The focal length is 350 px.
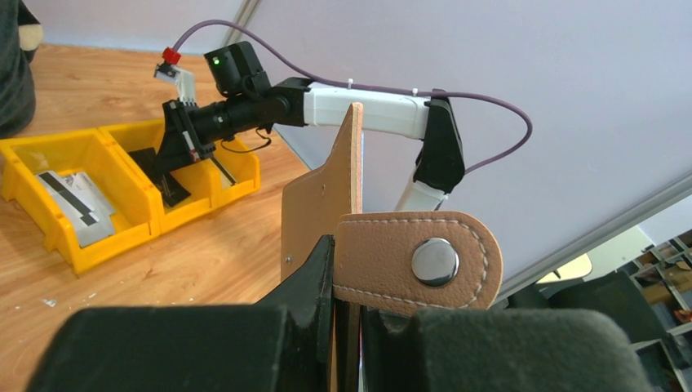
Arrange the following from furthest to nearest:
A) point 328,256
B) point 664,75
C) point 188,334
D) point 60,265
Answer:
1. point 664,75
2. point 60,265
3. point 328,256
4. point 188,334

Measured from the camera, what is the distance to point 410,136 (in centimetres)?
49.6

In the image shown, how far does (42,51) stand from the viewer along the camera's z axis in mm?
642

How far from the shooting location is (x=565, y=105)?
72.6 centimetres

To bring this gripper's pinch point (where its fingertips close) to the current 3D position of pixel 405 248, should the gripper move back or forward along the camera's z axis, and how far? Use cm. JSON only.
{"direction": "back", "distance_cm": 7.1}

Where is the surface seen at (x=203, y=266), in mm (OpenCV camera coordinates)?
(-246, 111, 581)

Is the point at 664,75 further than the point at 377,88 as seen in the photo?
Yes

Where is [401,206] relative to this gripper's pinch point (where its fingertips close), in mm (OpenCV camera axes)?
(79, -8, 419)

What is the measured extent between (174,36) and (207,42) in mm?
115

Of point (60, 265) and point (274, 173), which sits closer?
point (60, 265)

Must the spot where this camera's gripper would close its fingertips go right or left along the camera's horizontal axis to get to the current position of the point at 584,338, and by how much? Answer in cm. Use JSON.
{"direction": "right", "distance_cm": 2.3}

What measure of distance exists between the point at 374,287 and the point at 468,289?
28mm

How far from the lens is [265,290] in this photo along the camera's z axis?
0.628 meters

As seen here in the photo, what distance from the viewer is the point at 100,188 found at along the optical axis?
544 mm

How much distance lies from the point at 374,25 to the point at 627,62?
0.530m

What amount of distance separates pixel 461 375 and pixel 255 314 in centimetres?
2.1

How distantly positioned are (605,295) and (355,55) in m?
2.442

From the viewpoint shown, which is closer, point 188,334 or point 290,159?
point 188,334

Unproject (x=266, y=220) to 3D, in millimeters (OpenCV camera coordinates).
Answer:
(-179, 44, 737)

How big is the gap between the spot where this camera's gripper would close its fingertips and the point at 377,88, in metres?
0.413

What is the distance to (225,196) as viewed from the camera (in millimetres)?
653

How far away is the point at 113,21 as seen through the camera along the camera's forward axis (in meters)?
0.736

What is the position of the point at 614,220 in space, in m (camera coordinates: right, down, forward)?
(0.558, 0.044, 0.743)

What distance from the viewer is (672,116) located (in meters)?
0.655

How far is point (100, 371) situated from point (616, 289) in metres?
2.964

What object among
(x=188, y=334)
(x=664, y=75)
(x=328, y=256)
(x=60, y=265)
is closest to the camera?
(x=188, y=334)

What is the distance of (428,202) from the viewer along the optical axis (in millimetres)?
537
